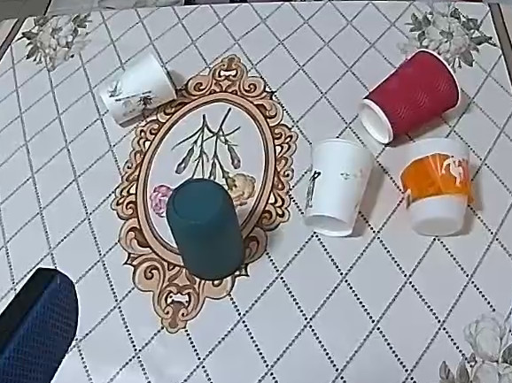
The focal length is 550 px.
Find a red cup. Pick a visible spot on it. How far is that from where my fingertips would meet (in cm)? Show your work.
Where the fingertips would meet: at (298, 266), depth ≈ 12.9 cm
Red cup: at (422, 88), depth ≈ 63.9 cm
Forward = object depth − fingertip depth = 63.9 − 12.9 = 51.0 cm
Right of the fingertips ≈ 15.3 cm
Down from the fingertips ≈ -7.1 cm
Straight-line distance = √(forward² + right² + down²) = √(51.0² + 15.3² + (-7.1)²) = 53.7 cm
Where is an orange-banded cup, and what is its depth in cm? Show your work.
Position in the image: (438, 163)
Opposite edges: (433, 138), (439, 236)
Span in the image = √((439 − 433)² + (236 − 138)²) = 98 px
Physical span ≈ 10.5 cm
Depth = focal length × physical span ÷ span in the image = 550 × 10.5 ÷ 98 = 58.9 cm
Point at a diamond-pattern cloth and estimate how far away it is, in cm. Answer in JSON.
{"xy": [305, 379], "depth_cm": 47.6}
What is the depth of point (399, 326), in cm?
50.7
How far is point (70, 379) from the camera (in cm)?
47.6
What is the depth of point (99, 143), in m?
0.69
